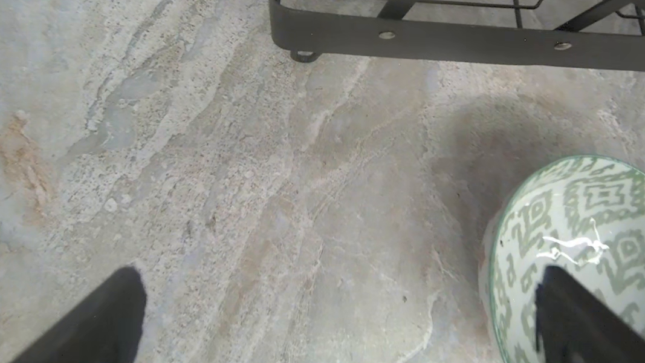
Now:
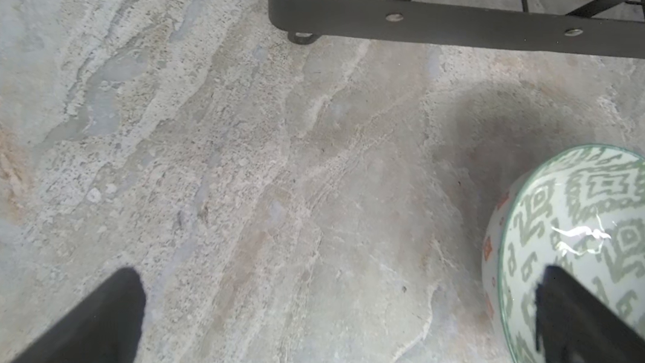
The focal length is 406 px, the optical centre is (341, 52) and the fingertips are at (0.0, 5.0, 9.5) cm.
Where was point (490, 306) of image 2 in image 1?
[486, 317]
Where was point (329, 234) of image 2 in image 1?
[330, 244]
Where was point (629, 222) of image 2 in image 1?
[628, 234]
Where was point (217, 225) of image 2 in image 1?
[224, 234]
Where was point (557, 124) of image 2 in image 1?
[556, 137]
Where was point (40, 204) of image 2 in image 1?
[62, 213]
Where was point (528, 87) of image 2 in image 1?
[526, 101]
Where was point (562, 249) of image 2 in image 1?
[562, 259]
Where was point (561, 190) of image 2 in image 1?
[559, 201]
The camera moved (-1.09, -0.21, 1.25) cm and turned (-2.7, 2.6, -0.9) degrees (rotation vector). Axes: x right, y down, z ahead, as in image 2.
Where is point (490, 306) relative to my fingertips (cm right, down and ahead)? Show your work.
In image 1: (486, 317)
Lens distortion: small
Without the rotation = (486, 317) rotated by (2.7, -2.6, 0.9) degrees = (458, 289)
Shift in x = 458 − 490 = -32 px
Pixels from centre = 458 − 341 = 117 px
Depth = (focal length × move right − pixels from centre × move ahead) ÷ shift = (406 × (-1.09) − 117 × 1.25) ÷ (-32) = (-442.54 − 146.25) ÷ (-32) = -588.79 ÷ (-32) = 18.4 cm
Right of the camera ≈ 6.8 cm
Down from the camera ≈ 10.8 cm
Offset = (right, down, depth) − fingertips = (6.8, 10.8, 18.4) − (0.0, 5.0, 9.5) = (6.8, 5.8, 8.9) cm
Between the fingers? no
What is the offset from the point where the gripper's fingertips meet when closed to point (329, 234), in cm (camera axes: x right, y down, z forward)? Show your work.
In image 1: (330, 244)
Lens distortion: small
Without the rotation = (330, 244) rotated by (2.7, -2.6, 0.9) degrees = (309, 221)
Shift in x = 309 − 329 = -20 px
Pixels from centre = 309 − 341 = -32 px
Depth = (focal length × move right − pixels from centre × move ahead) ÷ shift = (406 × (-1.09) − (-32) × 1.25) ÷ (-20) = (-442.54 − (-40)) ÷ (-20) = -402.54 ÷ (-20) = 20.1 cm
Right of the camera ≈ -0.6 cm
Down from the camera ≈ 8.4 cm
Offset = (right, down, depth) − fingertips = (-0.6, 8.4, 20.1) − (0.0, 5.0, 9.5) = (-0.6, 3.4, 10.6) cm
Between the fingers? no
